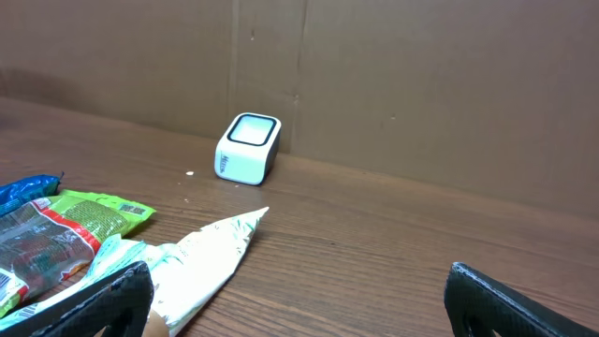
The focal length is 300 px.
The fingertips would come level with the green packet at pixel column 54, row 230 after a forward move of 186 mm.
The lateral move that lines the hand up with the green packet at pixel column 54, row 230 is 256 mm left.
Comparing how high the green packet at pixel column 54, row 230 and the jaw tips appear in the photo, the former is higher.
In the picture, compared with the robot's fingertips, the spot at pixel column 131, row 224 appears higher.
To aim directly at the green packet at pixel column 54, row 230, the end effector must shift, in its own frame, down.
